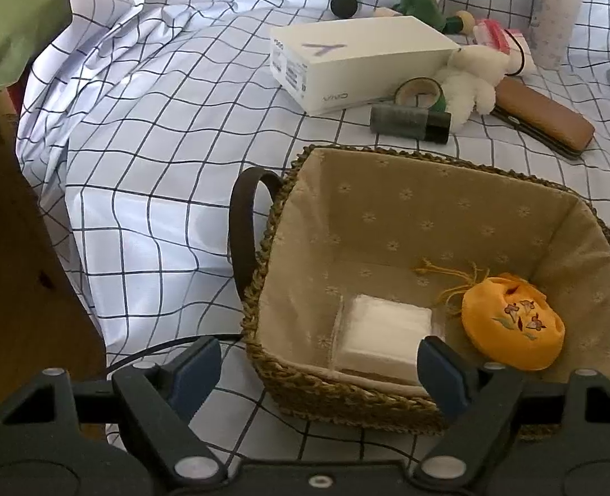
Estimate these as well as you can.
Would you say the white phone box near 358,60 sits under 20 cm away from the camera? Answer: no
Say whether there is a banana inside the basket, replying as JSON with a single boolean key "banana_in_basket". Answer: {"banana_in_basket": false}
Distance, the brown case near 543,116 to the woven basket near 431,274? (Unit: centimeters) Leave out the unit. Answer: 20.5
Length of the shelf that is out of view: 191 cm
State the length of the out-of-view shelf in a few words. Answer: 191 cm
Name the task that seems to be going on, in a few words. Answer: Moving items into or out of a basket
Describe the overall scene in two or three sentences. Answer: A fabric-lined woven basket sits on a white cloth with a dark grid pattern, holding a white packet and an orange embroidered pouch. Behind it are a white box, a dark cylinder, a roll of tape, a white plush toy and a brown case. The black jaws of a gripper are visible along the bottom edge.
